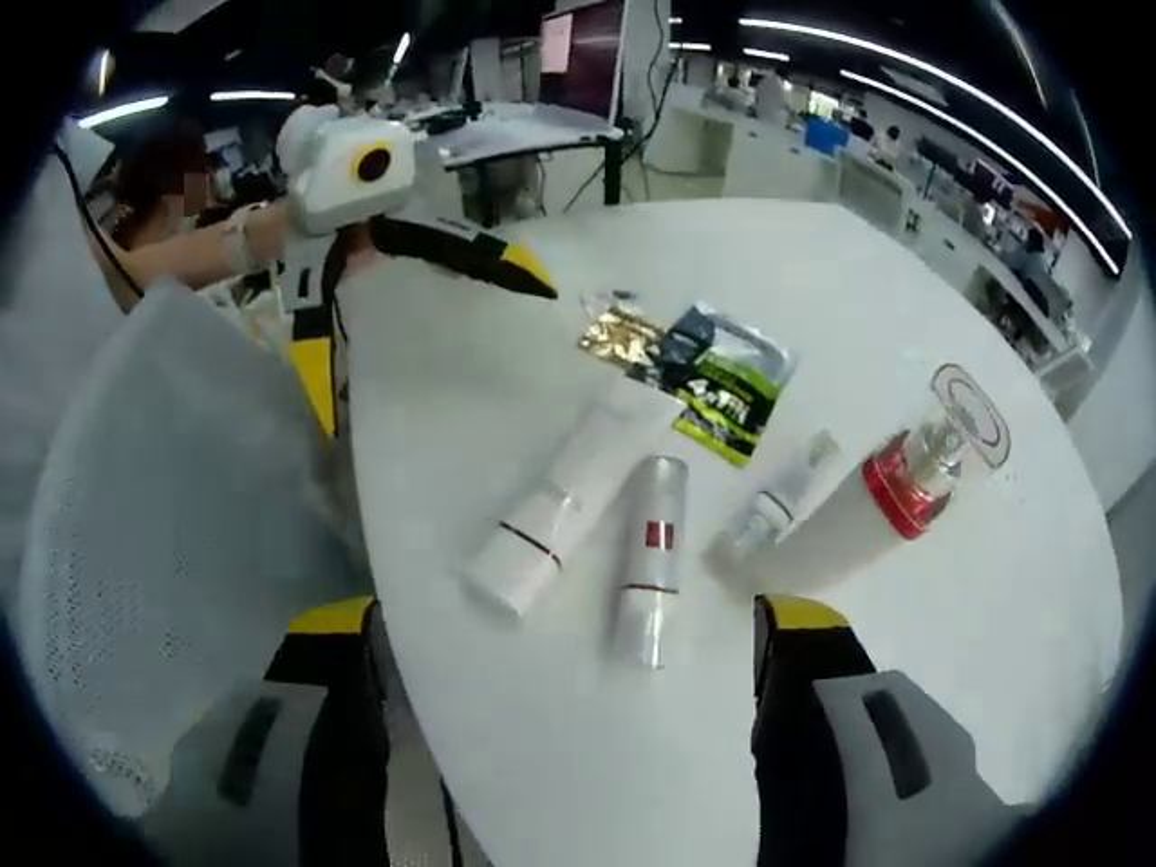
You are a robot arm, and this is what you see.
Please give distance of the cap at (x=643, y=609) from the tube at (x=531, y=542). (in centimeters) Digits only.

7

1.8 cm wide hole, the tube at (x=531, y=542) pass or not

no

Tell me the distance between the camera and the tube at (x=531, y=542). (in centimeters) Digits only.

19

